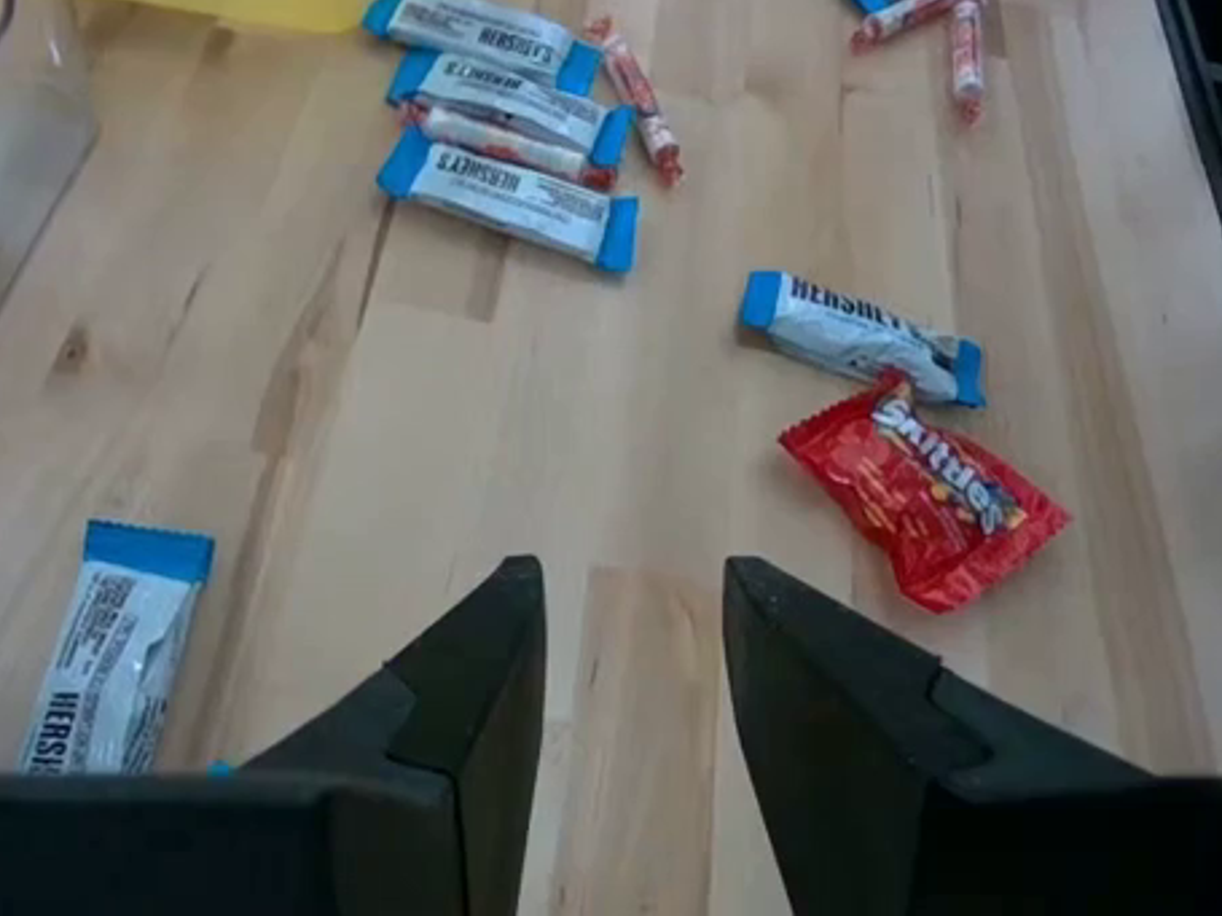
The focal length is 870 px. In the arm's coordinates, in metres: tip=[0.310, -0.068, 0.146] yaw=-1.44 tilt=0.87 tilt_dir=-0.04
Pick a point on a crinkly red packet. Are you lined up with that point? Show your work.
Crinkly red packet: at (941, 503)
Spot straight below the gripper: (487, 770)
Gap right in the image ≈ 0.143 m
Gap up in the image ≈ 0.083 m
Image right, in the arm's axes = (cos(yaw), sin(yaw)) = (cos(-1.44), sin(-1.44)) = (0.130, -0.991)
Image up, in the arm's axes = (-sin(yaw), cos(yaw)) = (0.991, 0.130)
Move = gap right × image right + gap up × image up = 0.143 × (0.130, -0.991) + 0.083 × (0.991, 0.130) = (0.101, -0.131) m
Goal = tip + move = (0.310, -0.068) + (0.101, -0.131) = (0.411, -0.199) m
Distance to move = √(0.101² + (-0.131)²) = 0.165 m
Lined up (within 0.02 m)? 0.165 ≥ 0.02, so no
